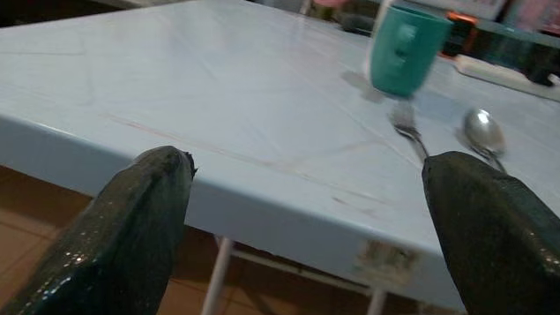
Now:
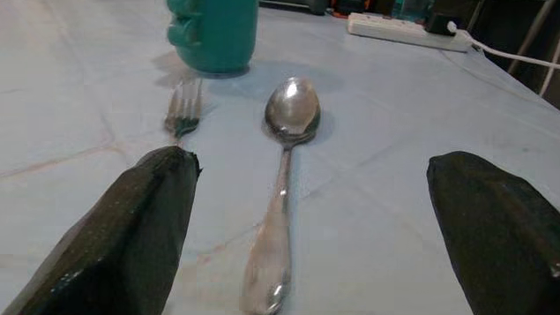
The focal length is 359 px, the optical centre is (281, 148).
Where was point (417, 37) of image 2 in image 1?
[521, 84]
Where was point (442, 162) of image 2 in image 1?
on the gripper
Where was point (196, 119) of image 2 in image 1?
[416, 130]
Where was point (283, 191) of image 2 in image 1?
hidden
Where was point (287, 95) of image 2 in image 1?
[484, 122]
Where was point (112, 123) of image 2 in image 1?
[363, 125]
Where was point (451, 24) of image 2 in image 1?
[553, 77]
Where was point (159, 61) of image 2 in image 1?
[347, 79]
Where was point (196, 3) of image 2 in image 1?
[412, 43]
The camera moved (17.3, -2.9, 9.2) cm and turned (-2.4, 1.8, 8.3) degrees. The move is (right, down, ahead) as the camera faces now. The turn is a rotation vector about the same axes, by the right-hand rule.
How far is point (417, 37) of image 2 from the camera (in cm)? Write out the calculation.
Match in image 1: (521, 84)
Lens distortion: small
Corrected for the turn = (521, 84) rotated by (2.4, -1.8, -8.3) degrees = (495, 37)
Shift in x = 495 − 417 = 78 px
Pixels from centre = 495 − 281 = 214 px
Depth = (focal length × move right − pixels from centre × move ahead) ÷ shift = (359 × 17.3 − 214 × 9.2) ÷ 78 = (6210.7 − 1968.8) ÷ 78 = 4241.9 ÷ 78 = 54.4 cm
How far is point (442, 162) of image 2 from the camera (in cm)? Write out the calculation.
Match in image 1: it moves with the camera, so can't triangulate
Depth ≈ 9.5 cm
